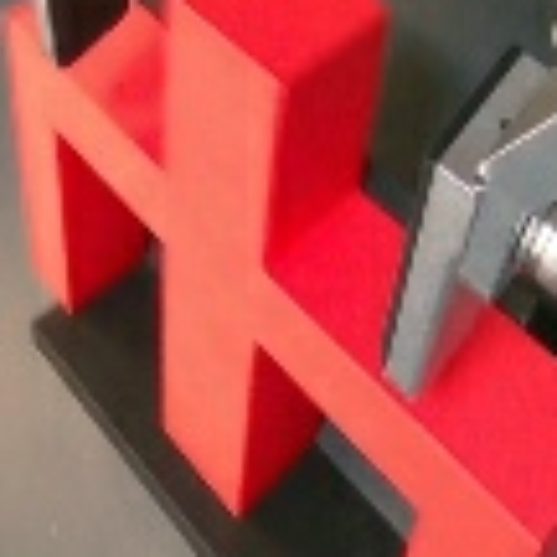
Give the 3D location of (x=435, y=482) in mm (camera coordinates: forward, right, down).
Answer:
(146, 28, 27)

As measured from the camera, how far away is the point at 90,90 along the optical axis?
0.618ft

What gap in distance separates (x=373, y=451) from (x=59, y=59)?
0.09 m

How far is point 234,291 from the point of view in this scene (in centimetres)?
17.1

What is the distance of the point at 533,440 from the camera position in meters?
0.15

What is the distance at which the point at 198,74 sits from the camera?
0.15 metres

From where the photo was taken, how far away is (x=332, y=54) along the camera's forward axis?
0.482ft

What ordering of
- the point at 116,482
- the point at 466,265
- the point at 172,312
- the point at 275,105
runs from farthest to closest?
the point at 116,482, the point at 172,312, the point at 275,105, the point at 466,265

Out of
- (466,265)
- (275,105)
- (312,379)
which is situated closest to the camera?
(466,265)

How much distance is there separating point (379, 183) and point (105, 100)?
64 mm

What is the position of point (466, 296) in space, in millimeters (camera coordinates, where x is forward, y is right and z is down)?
(127, 28, 2)

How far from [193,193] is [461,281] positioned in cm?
6.7

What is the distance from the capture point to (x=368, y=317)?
158 mm

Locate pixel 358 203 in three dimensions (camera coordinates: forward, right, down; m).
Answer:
(0.176, 0.017, -0.012)

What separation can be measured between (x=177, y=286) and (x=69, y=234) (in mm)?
54

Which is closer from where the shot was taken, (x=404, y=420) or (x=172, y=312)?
(x=404, y=420)

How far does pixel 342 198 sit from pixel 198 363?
0.05m

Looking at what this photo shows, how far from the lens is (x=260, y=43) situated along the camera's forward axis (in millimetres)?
144

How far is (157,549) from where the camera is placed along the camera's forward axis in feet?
0.83

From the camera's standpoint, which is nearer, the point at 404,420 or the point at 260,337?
the point at 404,420

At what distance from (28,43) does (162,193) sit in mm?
52

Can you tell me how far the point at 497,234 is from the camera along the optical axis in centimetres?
11.1
